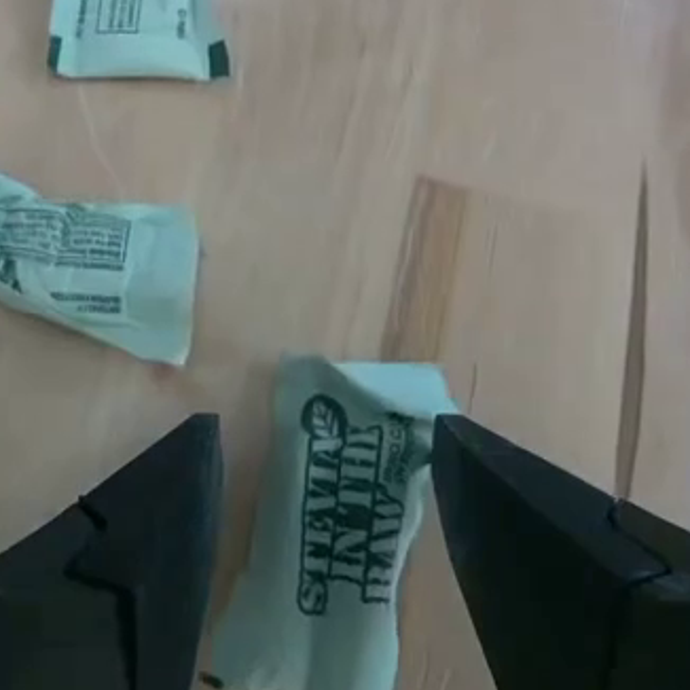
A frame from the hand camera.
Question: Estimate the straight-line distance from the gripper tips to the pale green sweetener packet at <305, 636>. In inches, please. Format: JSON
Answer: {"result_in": 1.1}

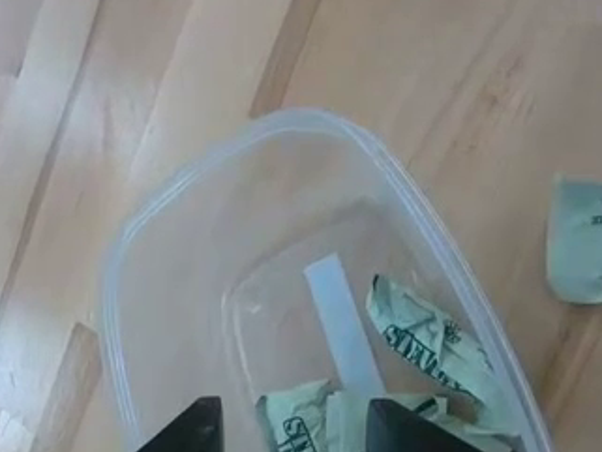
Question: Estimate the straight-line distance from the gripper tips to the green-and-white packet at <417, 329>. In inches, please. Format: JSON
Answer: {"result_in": 2.0}

